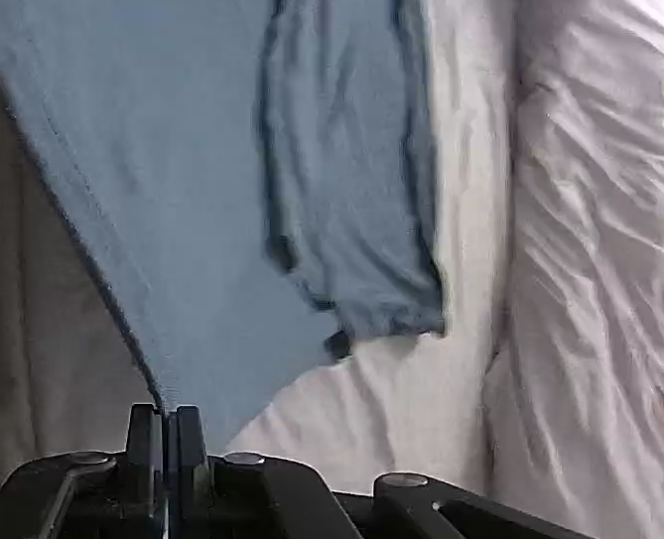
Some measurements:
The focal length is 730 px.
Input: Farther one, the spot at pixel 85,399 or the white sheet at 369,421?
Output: I'd go with the white sheet at 369,421.
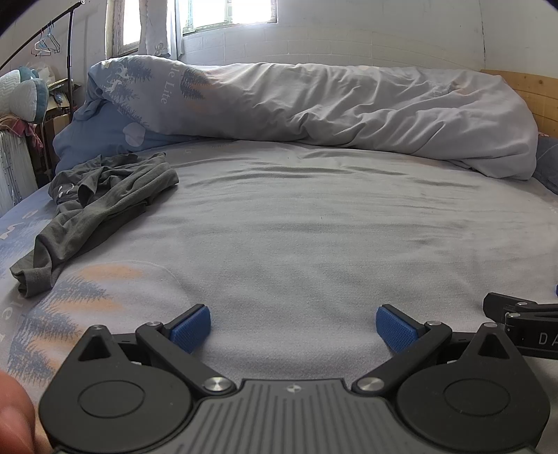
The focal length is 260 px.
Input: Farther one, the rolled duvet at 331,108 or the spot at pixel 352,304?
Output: I'd go with the rolled duvet at 331,108.
